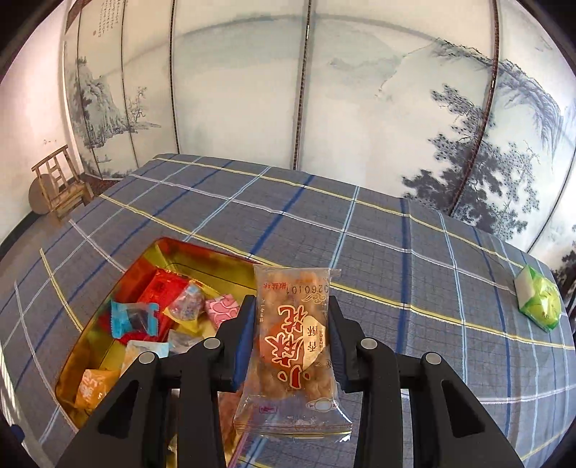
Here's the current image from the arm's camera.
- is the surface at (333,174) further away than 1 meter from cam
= No.
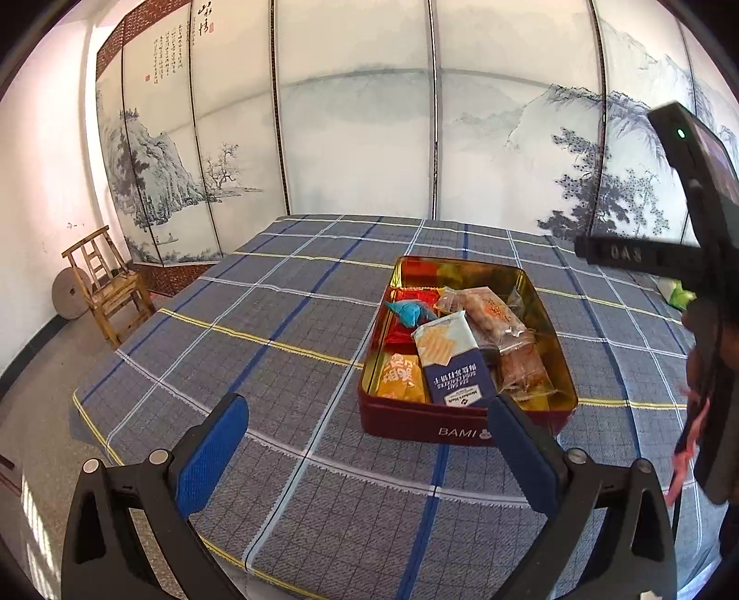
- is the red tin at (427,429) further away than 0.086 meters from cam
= Yes.
